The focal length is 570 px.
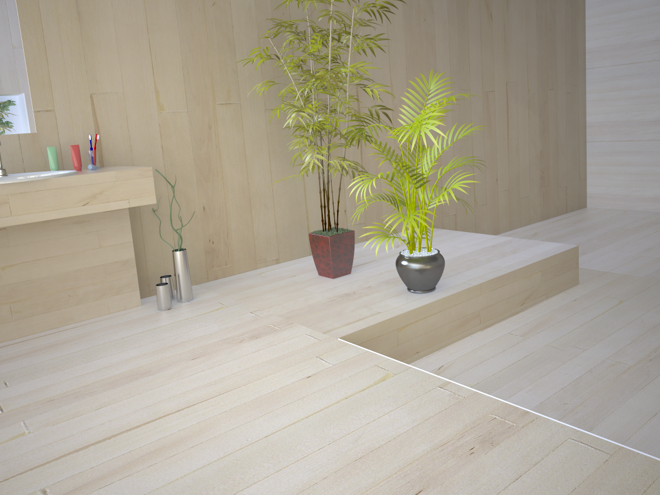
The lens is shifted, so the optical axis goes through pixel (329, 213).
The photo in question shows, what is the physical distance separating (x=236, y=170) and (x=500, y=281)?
5.69 feet

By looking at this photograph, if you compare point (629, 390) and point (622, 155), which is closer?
point (629, 390)

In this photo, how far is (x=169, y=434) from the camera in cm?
177

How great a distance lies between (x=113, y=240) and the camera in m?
3.03

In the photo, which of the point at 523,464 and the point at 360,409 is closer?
the point at 523,464

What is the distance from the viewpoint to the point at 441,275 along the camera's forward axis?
297 cm

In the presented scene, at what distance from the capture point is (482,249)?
12.5 feet

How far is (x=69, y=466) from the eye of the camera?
5.39 feet

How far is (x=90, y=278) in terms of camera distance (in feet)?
9.74

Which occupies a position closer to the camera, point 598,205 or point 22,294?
point 22,294

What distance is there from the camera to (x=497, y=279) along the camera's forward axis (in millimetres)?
3178

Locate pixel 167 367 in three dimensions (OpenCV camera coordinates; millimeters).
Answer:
(-652, 619, 2287)

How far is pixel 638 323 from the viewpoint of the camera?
3046mm

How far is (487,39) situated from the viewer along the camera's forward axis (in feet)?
16.9

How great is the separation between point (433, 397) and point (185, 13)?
2.59 meters

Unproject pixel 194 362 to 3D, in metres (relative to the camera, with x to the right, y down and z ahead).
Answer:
(-0.55, 0.61, 2.32)

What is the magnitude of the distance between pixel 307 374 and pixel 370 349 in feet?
1.75

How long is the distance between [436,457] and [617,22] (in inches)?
230

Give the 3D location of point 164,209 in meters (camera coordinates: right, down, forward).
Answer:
(-0.97, -0.02, 3.34)

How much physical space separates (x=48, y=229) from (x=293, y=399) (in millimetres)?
1647

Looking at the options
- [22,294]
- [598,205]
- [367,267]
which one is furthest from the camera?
[598,205]

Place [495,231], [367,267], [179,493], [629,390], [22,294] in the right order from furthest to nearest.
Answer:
[495,231] → [367,267] → [22,294] → [629,390] → [179,493]

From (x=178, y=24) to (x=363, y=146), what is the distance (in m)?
1.62
